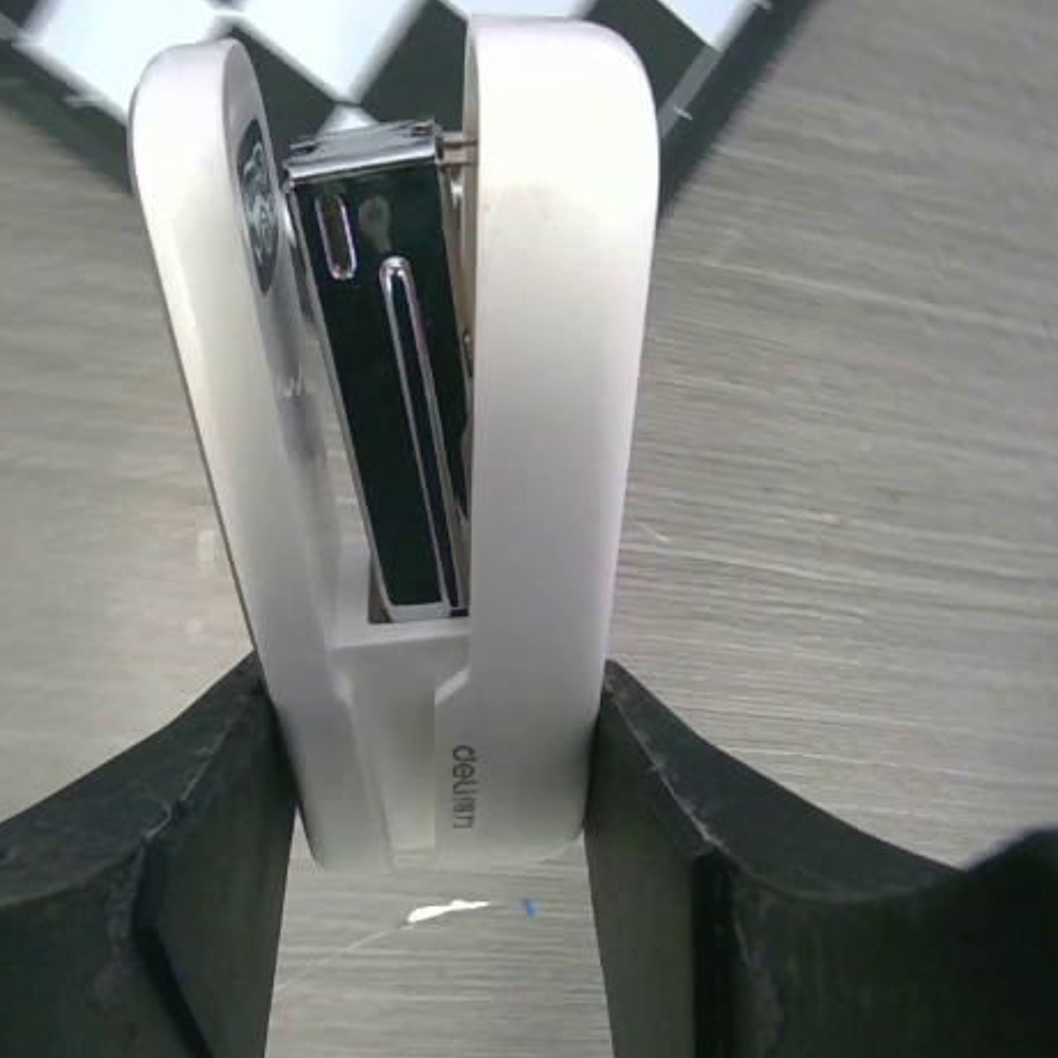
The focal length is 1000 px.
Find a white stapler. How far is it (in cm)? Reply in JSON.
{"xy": [408, 242], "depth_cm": 9.6}
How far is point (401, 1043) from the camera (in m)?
0.35
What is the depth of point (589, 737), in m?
0.12
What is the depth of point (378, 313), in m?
0.10
